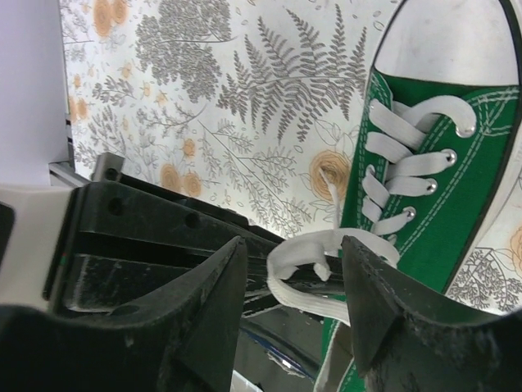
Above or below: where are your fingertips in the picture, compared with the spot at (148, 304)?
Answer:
Above.
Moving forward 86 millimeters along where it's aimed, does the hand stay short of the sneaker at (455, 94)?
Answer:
No.
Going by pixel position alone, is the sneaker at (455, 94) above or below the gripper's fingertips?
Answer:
Above.
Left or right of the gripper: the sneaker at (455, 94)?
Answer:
Right.
